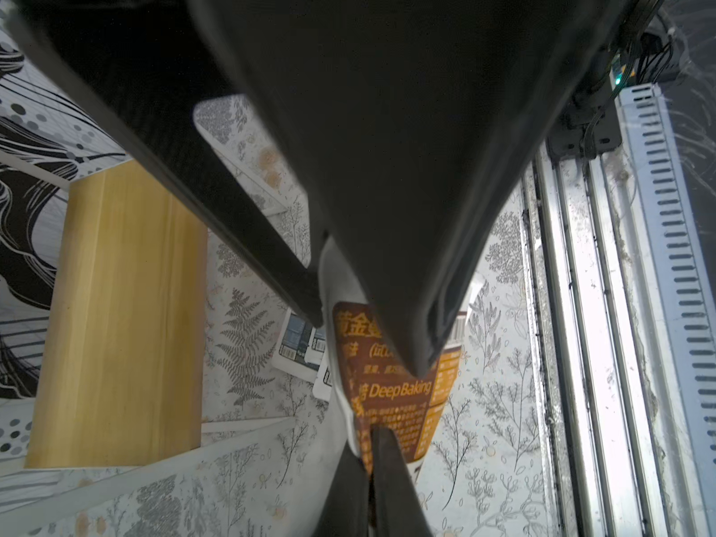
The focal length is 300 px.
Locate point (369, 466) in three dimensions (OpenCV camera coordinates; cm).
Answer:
(0.3, 4.6, 7.5)

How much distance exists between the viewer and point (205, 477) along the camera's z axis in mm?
419

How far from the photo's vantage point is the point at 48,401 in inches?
12.17

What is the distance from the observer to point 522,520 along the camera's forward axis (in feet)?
0.98

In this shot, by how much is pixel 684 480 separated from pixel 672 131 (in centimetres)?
33.0

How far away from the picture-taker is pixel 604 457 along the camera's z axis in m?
0.29

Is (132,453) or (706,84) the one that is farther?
(706,84)

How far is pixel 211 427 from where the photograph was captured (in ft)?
1.41

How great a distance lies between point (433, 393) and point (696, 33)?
51.9 centimetres

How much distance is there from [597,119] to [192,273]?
0.46 meters

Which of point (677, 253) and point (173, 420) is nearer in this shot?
point (173, 420)

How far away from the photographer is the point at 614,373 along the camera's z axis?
11.72 inches

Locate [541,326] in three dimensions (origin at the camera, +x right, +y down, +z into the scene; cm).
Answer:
(20.4, 6.0, 33.0)

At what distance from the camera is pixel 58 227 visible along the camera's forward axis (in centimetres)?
53.5

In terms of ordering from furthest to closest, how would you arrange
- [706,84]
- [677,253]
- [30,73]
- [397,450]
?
[30,73] > [706,84] > [677,253] > [397,450]

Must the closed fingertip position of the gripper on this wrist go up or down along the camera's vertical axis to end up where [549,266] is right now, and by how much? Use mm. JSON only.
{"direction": "up", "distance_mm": 54}

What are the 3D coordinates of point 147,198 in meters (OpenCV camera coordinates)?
(-0.223, -0.069, 0.329)

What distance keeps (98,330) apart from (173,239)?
11.5cm

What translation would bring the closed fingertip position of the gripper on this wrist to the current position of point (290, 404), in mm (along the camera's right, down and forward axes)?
(-91, 117, 307)

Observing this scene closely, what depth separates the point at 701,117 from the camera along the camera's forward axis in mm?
316

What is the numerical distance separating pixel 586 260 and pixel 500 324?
11.3cm

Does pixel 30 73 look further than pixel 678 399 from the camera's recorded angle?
Yes

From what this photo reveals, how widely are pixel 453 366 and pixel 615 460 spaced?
0.31 meters

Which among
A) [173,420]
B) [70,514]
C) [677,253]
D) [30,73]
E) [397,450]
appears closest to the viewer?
[397,450]

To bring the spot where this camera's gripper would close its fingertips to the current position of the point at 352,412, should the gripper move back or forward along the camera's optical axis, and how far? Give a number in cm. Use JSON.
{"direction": "back", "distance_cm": 1.7}

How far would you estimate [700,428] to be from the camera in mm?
266

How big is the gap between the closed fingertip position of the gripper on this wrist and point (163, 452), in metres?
0.25
